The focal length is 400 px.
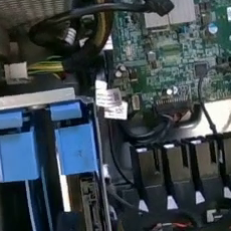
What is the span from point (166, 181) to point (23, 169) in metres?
0.118

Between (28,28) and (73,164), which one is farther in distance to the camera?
(28,28)

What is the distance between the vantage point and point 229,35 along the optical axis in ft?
1.204

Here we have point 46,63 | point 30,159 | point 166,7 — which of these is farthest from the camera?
point 166,7

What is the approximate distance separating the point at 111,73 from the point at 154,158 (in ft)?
0.232

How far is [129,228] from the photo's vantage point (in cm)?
13.6

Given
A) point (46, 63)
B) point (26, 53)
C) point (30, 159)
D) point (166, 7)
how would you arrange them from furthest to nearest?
1. point (26, 53)
2. point (166, 7)
3. point (46, 63)
4. point (30, 159)

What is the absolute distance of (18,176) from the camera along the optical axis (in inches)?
8.43

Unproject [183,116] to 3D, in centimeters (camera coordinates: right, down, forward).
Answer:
(6.1, 0.1, 37.0)

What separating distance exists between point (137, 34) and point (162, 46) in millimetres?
25

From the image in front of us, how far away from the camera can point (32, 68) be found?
272mm

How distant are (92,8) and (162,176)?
0.128 metres

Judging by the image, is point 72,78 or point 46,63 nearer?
point 46,63

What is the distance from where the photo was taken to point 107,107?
0.296 m

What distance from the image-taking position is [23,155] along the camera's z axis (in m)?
0.214

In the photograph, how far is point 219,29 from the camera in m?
0.365

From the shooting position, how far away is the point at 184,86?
0.366 m

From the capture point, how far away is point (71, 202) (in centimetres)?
22.4

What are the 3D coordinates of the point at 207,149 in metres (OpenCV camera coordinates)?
(0.065, 0.024, 0.294)

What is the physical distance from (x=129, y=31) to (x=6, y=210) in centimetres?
18.9

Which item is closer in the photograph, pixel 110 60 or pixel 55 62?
pixel 55 62

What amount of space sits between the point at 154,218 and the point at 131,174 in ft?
0.307

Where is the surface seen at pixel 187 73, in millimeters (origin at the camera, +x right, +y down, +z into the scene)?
(63, -37, 365)
